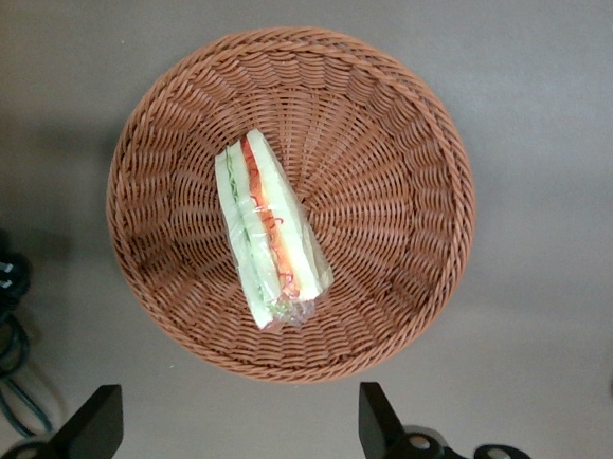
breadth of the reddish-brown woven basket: 29 cm
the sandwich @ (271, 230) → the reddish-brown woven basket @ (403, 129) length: 14 cm
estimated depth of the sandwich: 28 cm
